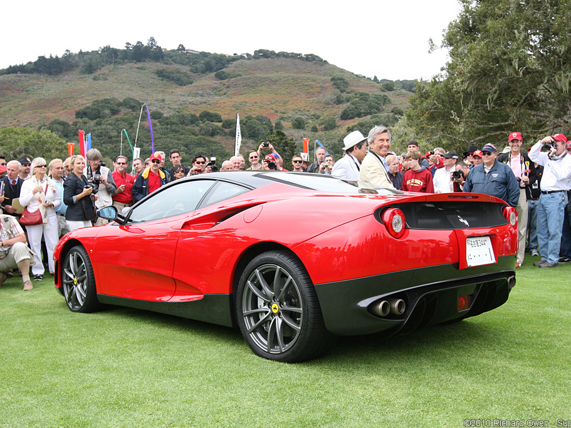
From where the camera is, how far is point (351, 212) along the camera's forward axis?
10.2 feet

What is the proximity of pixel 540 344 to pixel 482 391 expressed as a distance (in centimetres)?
120

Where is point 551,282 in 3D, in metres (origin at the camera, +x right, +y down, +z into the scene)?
(3.49, 0.90, 6.73)

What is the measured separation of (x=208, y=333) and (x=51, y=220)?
203 inches

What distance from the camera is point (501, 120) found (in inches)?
777

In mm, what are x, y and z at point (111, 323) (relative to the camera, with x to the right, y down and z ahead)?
(-1594, 1004, 4750)

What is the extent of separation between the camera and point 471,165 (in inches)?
413

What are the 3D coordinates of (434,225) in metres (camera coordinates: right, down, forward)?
(0.93, 0.07, 3.23)

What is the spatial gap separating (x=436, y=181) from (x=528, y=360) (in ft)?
23.7

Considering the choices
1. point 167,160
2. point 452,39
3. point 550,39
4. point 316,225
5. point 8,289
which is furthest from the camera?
point 167,160

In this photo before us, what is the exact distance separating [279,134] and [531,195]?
3874 centimetres

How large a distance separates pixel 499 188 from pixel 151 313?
5.55 m

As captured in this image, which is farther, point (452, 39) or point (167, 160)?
point (167, 160)

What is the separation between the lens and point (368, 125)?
69699 mm

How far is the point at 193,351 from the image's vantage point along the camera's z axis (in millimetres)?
3734

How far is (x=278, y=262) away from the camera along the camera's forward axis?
3.36 meters

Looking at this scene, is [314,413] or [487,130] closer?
[314,413]

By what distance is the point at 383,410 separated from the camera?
2.62 metres

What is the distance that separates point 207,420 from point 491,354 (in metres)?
2.06

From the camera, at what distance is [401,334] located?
3844 millimetres

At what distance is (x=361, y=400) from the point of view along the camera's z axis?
275cm

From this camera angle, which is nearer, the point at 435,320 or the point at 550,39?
the point at 435,320

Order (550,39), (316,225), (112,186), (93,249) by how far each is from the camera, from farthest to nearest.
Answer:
(550,39)
(112,186)
(93,249)
(316,225)
